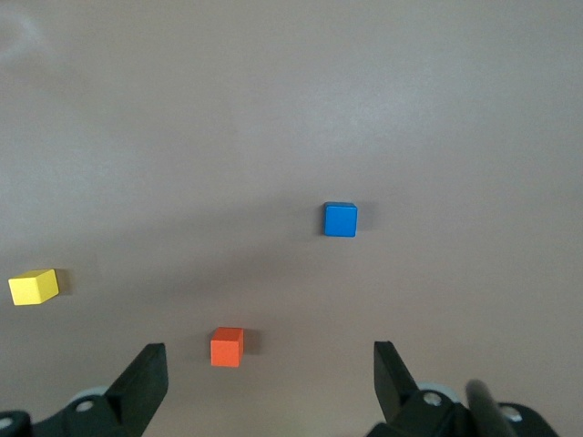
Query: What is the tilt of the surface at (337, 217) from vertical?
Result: About 84 deg
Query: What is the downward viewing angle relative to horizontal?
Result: About 78 deg
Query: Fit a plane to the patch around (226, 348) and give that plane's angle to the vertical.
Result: About 85 deg
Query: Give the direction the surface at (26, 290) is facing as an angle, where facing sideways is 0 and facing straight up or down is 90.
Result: About 82 deg
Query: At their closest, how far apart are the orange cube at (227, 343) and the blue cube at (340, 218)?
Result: About 24.2 cm
